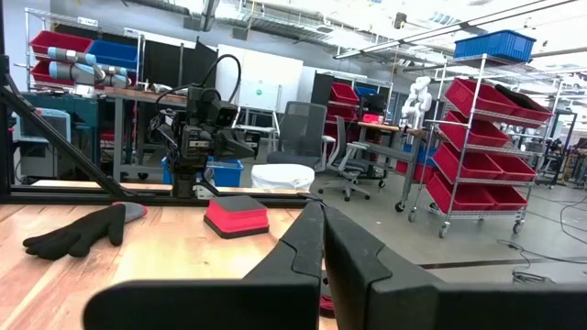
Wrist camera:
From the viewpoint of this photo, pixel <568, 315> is 37 mm away.
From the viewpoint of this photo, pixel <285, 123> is 3257 mm away.
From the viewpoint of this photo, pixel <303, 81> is 4642 mm away.
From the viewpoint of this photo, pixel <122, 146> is 2467 mm away.
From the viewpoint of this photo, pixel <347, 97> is 4184 mm away.
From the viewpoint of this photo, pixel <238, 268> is 488 mm away.
